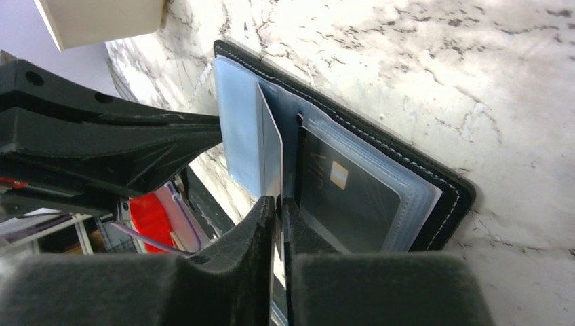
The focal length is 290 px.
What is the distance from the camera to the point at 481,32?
0.238 feet

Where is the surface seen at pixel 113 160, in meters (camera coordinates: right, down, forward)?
(-0.113, -0.003, 0.188)

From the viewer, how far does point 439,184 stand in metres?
0.093

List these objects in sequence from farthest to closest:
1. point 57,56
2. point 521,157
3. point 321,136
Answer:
point 57,56 > point 321,136 > point 521,157

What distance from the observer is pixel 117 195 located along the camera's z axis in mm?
205

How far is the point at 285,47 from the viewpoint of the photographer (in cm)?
13.5

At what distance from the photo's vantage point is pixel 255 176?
0.190m

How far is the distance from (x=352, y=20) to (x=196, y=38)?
0.147 meters

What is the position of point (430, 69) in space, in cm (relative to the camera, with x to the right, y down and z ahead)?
(4.2, -2.8, 8.6)

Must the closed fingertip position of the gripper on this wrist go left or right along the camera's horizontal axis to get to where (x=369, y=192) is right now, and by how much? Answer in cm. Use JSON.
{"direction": "right", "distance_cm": 3.8}

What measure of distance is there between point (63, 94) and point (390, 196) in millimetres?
175

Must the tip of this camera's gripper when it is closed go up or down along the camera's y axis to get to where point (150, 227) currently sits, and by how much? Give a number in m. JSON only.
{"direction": "down", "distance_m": 0.141}

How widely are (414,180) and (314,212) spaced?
6.7 cm

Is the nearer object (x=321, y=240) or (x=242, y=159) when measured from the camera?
(x=321, y=240)

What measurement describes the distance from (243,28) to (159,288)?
0.501 ft

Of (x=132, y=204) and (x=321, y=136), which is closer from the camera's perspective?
(x=321, y=136)

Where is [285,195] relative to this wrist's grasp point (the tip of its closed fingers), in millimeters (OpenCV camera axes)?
(3, -2, 18)

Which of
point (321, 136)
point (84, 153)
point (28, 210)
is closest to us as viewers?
point (321, 136)

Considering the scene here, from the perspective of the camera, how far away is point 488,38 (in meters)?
0.072

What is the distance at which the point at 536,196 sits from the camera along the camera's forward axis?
77mm

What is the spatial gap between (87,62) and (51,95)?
556 mm

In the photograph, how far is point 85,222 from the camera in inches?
91.87

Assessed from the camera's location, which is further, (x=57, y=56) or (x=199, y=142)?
(x=57, y=56)

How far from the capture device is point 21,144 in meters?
0.132

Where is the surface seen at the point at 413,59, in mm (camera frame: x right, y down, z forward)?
(38, -32, 89)

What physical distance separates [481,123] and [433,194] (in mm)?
27

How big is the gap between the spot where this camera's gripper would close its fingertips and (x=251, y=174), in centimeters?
5.1
